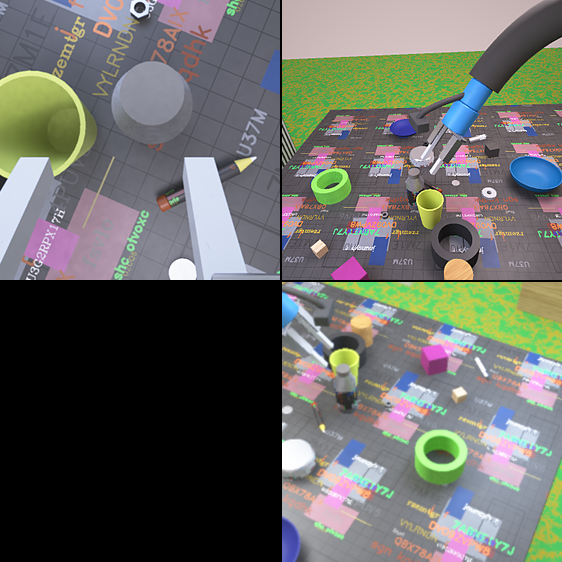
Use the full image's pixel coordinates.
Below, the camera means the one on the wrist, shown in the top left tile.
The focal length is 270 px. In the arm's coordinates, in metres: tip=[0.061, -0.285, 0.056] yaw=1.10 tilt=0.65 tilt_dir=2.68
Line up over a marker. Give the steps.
Marker: at (224, 175)
Where the gripper would land if lowered straight down: (136, 151)
Offset right in the image ~ 0.073 m
Offset up in the image ~ -0.021 m
Image right, in the arm's axes = (cos(yaw), sin(yaw)) = (cos(1.10), sin(1.10)) = (0.454, 0.891)
Image up, in the arm's axes = (-sin(yaw), cos(yaw)) = (-0.891, 0.454)
Move = offset right * image right + offset up * image up = 0.073 * (0.454, 0.891) + (-0.021) * (-0.891, 0.454) = (0.052, 0.056) m
New position = tip + move = (0.061, -0.285) + (0.052, 0.056) = (0.113, -0.229) m
Distance to move = sqrt(0.052**2 + 0.056**2) = 0.076 m
Already lined up (within 0.02 m)? 0.076 >= 0.02, so no
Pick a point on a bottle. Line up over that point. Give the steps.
Bottle: at (152, 103)
Where the gripper would land if lowered straight down: (136, 151)
Offset right in the image ~ 0.013 m
Offset up in the image ~ 0.027 m
Image right, in the arm's axes = (cos(yaw), sin(yaw)) = (cos(1.10), sin(1.10)) = (0.454, 0.891)
Image up, in the arm's axes = (-sin(yaw), cos(yaw)) = (-0.891, 0.454)
Move = offset right * image right + offset up * image up = 0.013 * (0.454, 0.891) + 0.027 * (-0.891, 0.454) = (-0.018, 0.024) m
New position = tip + move = (0.061, -0.285) + (-0.018, 0.024) = (0.043, -0.261) m
Distance to move = sqrt((-0.018)**2 + 0.024**2) = 0.030 m
Already lined up (within 0.02 m)? 0.030 >= 0.02, so no
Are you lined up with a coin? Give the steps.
Coin: at (182, 270)
Where the gripper would land if lowered straight down: (136, 151)
Offset right in the image ~ 0.039 m
Offset up in the image ~ -0.103 m
Image right, in the arm's axes = (cos(yaw), sin(yaw)) = (cos(1.10), sin(1.10)) = (0.454, 0.891)
Image up, in the arm's axes = (-sin(yaw), cos(yaw)) = (-0.891, 0.454)
Move = offset right * image right + offset up * image up = 0.039 * (0.454, 0.891) + (-0.103) * (-0.891, 0.454) = (0.109, -0.012) m
New position = tip + move = (0.061, -0.285) + (0.109, -0.012) = (0.170, -0.297) m
Distance to move = sqrt(0.109**2 + (-0.012)**2) = 0.110 m
Lined up (within 0.02 m)? 0.110 >= 0.02, so no
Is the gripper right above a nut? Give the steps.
Nut: at (136, 4)
Where the gripper would land if lowered straight down: (136, 151)
Offset right in the image ~ 0.000 m
Offset up in the image ~ 0.131 m
Image right, in the arm's axes = (cos(yaw), sin(yaw)) = (cos(1.10), sin(1.10)) = (0.454, 0.891)
Image up, in the arm's axes = (-sin(yaw), cos(yaw)) = (-0.891, 0.454)
Move = offset right * image right + offset up * image up = 0.000 * (0.454, 0.891) + 0.131 * (-0.891, 0.454) = (-0.117, 0.059) m
New position = tip + move = (0.061, -0.285) + (-0.117, 0.059) = (-0.056, -0.226) m
Distance to move = sqrt((-0.117)**2 + 0.059**2) = 0.131 m
Lined up (within 0.02 m)? 0.131 >= 0.02, so no
